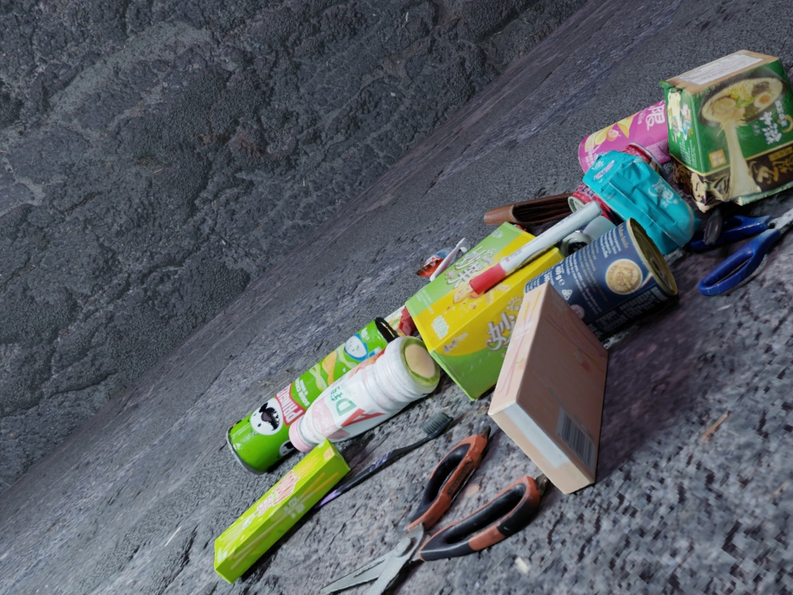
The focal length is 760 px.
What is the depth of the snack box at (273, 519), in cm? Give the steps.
Endpoints: (215, 570), (339, 451)
Actual size ≈ 17.6 cm
Apparent size = √((339 − 215)² + (570 − 451)²) = 172 px
Distance from the camera = focal length × actual size / apparent size = 760 × 17.6 / 172 = 77.8 cm
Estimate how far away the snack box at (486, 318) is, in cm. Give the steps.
Endpoints: (433, 357), (559, 249)
Actual size ≈ 17.6 cm
Apparent size = √((559 − 433)² + (357 − 249)²) = 166 px
Distance from the camera = focal length × actual size / apparent size = 760 × 17.6 / 166 = 80.6 cm
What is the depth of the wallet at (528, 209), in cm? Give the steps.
Endpoints: (484, 222), (569, 205)
Actual size ≈ 10.6 cm
Apparent size = √((569 − 484)² + (222 − 205)²) = 87 px
Distance from the camera = focal length × actual size / apparent size = 760 × 10.6 / 87 = 92.6 cm
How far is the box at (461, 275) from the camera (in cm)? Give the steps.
Endpoints: (407, 309), (520, 228)
Actual size ≈ 18.7 cm
Apparent size = √((520 − 407)² + (309 − 228)²) = 139 px
Distance from the camera = focal length × actual size / apparent size = 760 × 18.7 / 139 = 102.2 cm
